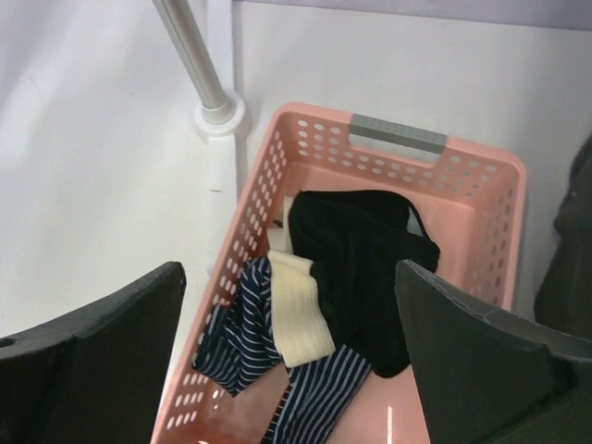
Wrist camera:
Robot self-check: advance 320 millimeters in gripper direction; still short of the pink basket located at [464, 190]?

No.

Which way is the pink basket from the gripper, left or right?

Right.

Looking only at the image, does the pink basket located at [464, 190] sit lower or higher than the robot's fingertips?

Higher.

